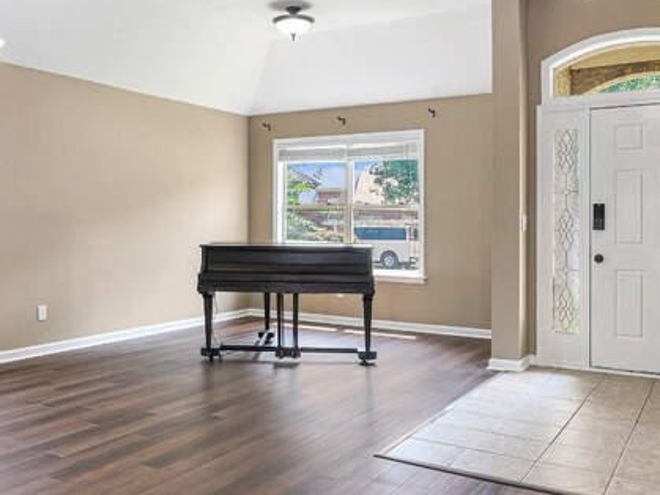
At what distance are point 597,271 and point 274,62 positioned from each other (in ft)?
13.8

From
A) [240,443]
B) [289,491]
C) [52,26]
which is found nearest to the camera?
[289,491]

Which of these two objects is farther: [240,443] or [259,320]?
[259,320]

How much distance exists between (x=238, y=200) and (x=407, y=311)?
2473 mm

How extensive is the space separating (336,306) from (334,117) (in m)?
2.21

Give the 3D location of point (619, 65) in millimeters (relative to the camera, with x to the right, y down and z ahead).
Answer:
(2246, -1416, 5654)

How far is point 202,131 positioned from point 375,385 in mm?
4102

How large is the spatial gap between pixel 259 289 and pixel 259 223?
10.6ft

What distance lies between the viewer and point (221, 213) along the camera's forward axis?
817 centimetres

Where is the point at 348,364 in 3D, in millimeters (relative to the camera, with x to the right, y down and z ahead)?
(149, 955, 5614)

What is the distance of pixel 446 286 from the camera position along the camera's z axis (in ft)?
24.7

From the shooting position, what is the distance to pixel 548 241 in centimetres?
573

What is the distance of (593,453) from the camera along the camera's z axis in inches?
141

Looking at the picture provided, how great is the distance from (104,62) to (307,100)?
8.58ft

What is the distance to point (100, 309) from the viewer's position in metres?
6.49

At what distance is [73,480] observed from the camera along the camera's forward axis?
9.76ft

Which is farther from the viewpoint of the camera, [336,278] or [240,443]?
[336,278]

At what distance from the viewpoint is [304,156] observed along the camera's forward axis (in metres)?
8.33

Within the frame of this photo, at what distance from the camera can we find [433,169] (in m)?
7.54

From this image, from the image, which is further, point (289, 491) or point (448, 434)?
point (448, 434)

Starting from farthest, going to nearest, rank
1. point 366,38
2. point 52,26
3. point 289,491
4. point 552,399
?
point 366,38 > point 52,26 > point 552,399 > point 289,491

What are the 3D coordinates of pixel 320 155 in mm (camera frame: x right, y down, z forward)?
(-120, -1091, 8222)

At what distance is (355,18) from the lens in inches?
265
